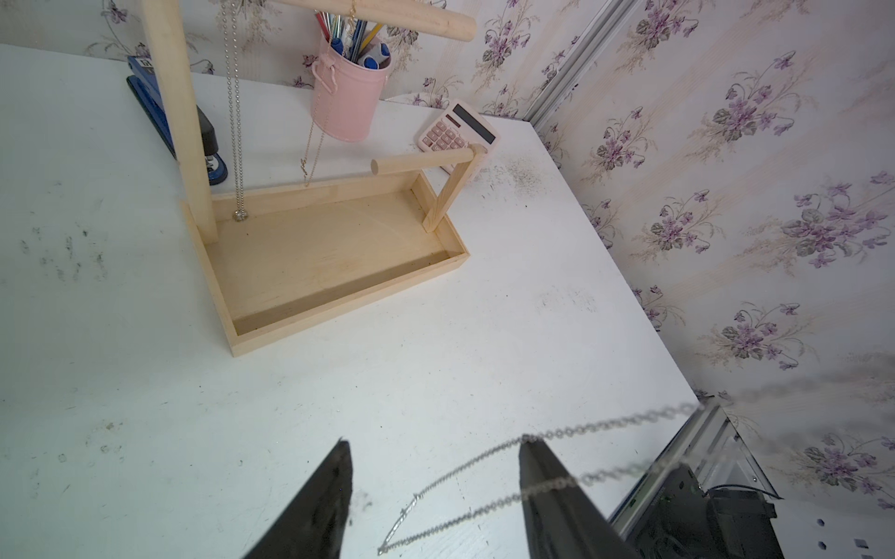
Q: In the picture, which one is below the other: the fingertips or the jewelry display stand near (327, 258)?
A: The fingertips.
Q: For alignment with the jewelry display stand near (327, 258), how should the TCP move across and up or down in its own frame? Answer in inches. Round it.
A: Left: 6 in, down: 3 in.
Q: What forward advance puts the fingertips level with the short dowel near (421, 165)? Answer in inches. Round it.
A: 11 in.
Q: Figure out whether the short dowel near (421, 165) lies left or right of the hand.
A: Left.
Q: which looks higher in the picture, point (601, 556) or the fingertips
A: The fingertips.
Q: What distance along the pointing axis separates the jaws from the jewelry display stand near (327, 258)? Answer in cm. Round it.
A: 29 cm.
